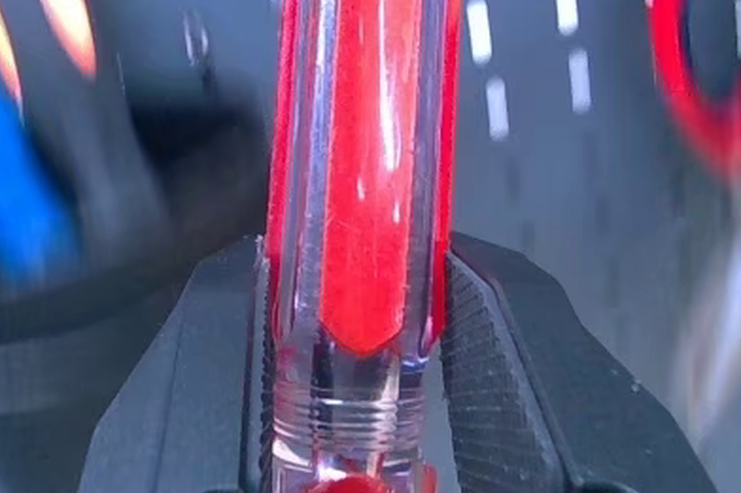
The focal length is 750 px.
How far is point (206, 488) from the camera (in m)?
0.060
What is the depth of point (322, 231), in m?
0.092
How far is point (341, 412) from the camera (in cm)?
9.1
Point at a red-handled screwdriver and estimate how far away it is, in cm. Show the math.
Location: (371, 17)
Edges: (267, 231), (447, 242)
Apparent size = sqrt((447 - 267)**2 + (242 - 231)**2) = 180 px
Actual size ~ 2.3 cm
Depth = focal length * actual size / apparent size = 750 * 2.3 / 180 = 9.6 cm
